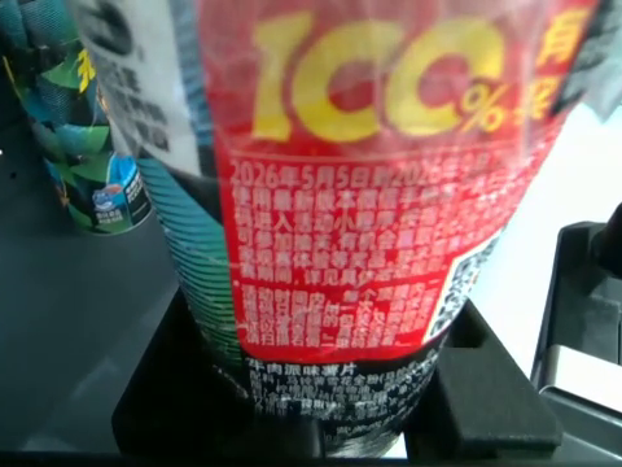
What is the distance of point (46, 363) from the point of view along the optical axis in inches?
9.34

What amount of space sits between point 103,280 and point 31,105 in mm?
122

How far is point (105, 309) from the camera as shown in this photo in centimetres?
26.7

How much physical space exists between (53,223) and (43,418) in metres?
0.144

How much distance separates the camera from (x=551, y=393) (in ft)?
1.355

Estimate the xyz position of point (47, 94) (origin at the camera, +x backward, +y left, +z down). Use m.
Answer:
(-0.205, 0.135, -0.071)

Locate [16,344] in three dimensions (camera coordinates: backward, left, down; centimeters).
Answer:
(-24.1, 17.9, 6.8)

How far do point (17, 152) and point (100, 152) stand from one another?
0.106 m

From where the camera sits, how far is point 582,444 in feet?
1.325

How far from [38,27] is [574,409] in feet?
1.631

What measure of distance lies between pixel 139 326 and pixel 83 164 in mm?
107

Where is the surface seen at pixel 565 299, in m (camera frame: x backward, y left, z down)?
(-0.483, -0.277, 0.072)

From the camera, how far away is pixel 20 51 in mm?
187

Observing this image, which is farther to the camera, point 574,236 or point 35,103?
point 574,236

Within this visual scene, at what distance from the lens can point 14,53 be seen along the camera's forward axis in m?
0.189

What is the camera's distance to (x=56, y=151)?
0.234 meters

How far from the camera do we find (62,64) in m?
0.196

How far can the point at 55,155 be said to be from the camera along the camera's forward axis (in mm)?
238

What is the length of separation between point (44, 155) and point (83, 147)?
1.18 inches

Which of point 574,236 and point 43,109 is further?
point 574,236
